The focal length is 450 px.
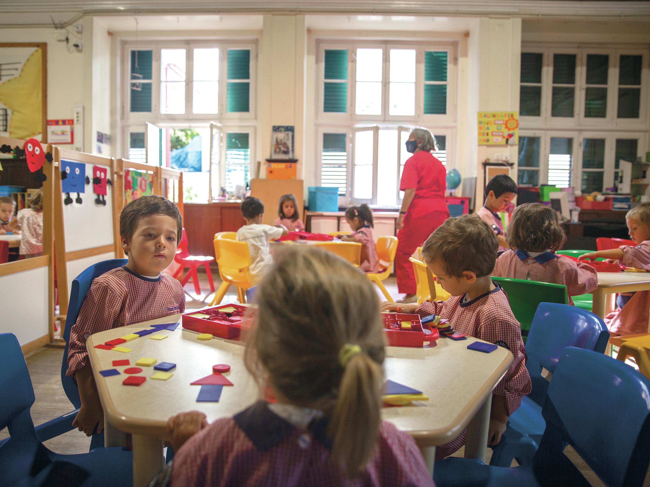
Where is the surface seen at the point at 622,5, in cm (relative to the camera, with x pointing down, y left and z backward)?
(-317, -396, -608)

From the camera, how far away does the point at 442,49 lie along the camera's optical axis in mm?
6678

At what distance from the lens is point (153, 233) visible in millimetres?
1520

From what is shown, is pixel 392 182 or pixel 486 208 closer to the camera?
pixel 486 208

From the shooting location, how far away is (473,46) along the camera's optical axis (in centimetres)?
627

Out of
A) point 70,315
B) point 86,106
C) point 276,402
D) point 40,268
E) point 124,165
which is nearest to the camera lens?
point 276,402

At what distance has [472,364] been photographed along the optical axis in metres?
1.06

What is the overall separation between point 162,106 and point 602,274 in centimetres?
624

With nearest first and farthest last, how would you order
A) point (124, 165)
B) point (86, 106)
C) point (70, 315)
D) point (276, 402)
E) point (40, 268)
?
point (276, 402) < point (70, 315) < point (40, 268) < point (124, 165) < point (86, 106)

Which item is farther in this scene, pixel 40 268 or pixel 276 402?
pixel 40 268

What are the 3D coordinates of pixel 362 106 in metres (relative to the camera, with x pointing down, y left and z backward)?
(-2.04, -0.55, -6.67)

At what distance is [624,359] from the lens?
1.87 meters

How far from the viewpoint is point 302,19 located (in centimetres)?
602

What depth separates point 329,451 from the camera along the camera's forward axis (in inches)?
23.1

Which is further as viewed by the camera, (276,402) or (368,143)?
(368,143)

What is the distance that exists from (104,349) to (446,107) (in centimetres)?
651

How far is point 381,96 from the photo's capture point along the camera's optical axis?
21.9 feet

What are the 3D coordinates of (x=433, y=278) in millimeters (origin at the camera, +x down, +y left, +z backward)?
(183, -569, -2370)

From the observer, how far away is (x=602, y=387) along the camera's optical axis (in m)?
0.94

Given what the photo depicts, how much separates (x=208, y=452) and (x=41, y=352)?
2.96 m

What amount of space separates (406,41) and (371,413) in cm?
697

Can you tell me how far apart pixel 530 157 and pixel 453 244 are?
6.20 m

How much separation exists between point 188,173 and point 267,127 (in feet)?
5.08
